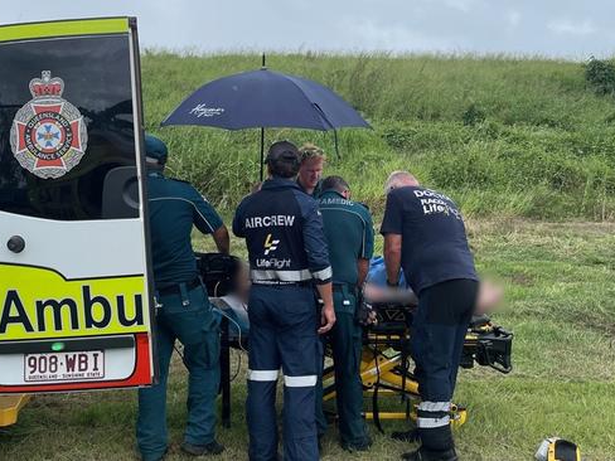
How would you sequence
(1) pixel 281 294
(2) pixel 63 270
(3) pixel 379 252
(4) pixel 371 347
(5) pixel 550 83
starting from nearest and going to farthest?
(2) pixel 63 270 → (1) pixel 281 294 → (4) pixel 371 347 → (3) pixel 379 252 → (5) pixel 550 83

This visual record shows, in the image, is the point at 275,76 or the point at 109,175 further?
the point at 275,76

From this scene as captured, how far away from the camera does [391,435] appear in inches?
178

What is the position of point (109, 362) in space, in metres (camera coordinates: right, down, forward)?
(-0.88, 0.58, 3.26)

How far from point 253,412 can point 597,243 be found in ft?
27.1

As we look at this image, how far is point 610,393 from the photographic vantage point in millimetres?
5129

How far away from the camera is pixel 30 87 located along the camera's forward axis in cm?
311

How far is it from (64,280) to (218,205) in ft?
35.4

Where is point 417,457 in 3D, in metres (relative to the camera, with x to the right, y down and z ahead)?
(0.62, 1.28, 4.18)

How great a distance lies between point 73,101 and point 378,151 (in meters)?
14.1

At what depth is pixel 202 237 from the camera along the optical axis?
10.6 m

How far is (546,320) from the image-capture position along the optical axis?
22.9 feet

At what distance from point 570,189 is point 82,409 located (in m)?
12.6

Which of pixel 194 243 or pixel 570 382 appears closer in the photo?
pixel 570 382

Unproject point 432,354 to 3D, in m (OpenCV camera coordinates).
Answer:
(0.68, 0.68, 4.05)

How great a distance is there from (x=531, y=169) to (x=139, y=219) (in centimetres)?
1382

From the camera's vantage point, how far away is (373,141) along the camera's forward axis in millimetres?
17483

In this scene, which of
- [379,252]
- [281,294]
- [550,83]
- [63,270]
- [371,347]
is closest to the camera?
[63,270]

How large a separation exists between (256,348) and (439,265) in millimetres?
1089

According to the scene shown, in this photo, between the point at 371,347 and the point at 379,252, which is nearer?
the point at 371,347

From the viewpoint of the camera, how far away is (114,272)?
3.20 meters

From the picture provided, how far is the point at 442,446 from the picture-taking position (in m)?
4.06

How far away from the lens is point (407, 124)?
62.3ft
